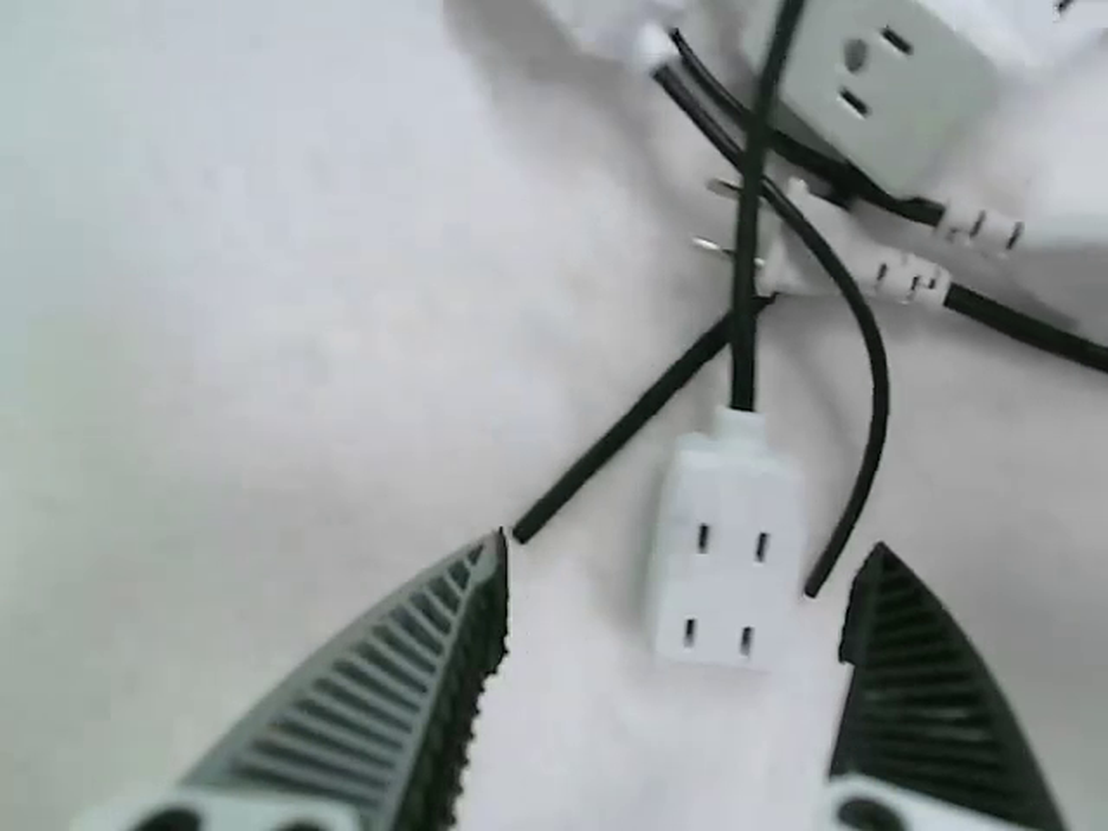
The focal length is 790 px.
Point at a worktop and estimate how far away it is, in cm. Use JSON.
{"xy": [210, 260], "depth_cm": 17.0}
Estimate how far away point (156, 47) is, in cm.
16.2
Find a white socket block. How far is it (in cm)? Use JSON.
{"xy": [722, 520], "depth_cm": 16.2}
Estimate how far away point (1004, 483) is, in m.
0.165
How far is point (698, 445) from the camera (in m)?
0.164
